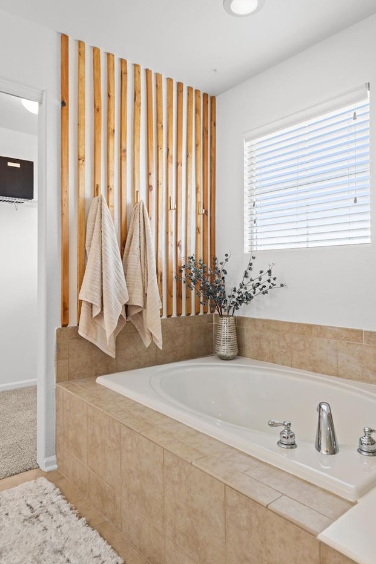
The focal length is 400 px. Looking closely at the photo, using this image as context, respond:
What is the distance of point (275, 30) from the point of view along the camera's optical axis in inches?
85.4

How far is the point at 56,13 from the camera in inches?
80.5

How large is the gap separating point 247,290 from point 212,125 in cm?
128

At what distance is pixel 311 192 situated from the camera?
7.73 ft

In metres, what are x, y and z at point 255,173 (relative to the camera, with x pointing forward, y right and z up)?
(2.73, 0.46, 0.74)

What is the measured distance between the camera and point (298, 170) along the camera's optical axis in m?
2.43

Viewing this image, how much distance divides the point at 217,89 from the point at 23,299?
8.69 feet

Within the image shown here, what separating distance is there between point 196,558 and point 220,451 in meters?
0.31

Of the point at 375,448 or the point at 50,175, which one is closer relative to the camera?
the point at 375,448

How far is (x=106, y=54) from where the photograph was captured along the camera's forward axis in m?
2.41

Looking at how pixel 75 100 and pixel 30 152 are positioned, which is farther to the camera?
pixel 30 152

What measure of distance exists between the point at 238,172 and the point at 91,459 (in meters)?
2.05

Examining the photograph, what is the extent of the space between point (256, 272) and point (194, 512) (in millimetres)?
1712

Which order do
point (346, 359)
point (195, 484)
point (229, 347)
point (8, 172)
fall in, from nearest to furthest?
point (195, 484) → point (346, 359) → point (229, 347) → point (8, 172)

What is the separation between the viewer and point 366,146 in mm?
2091

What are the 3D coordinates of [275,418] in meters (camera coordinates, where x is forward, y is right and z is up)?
(2.20, 0.48, -0.75)

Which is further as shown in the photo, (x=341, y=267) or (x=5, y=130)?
(x=5, y=130)

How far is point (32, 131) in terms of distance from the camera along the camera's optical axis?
12.8 ft

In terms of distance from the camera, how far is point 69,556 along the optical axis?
1.51 metres

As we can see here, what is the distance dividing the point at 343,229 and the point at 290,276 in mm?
430

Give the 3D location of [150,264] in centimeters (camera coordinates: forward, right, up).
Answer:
(243, -23, 11)

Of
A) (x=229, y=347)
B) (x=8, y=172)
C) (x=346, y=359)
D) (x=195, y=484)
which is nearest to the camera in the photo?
(x=195, y=484)

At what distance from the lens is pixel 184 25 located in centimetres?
213
